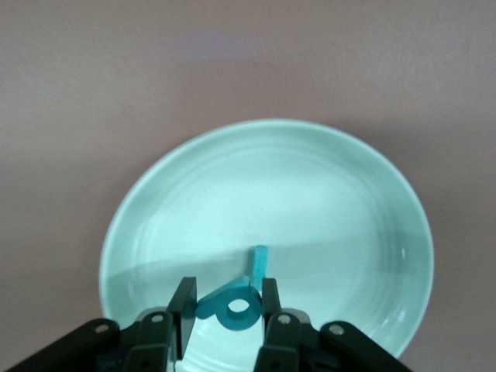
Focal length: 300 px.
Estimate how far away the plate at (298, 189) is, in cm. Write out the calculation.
Actual size ≈ 18.4 cm
Opposite edges: (116, 214), (432, 247)
Size in the image = √((432 − 116)² + (247 − 214)²) = 318 px
Depth = focal length × actual size / size in the image = 300 × 18.4 / 318 = 17.4 cm
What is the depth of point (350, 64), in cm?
17.7
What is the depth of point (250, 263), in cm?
19.7
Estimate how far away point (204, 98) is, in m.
0.17
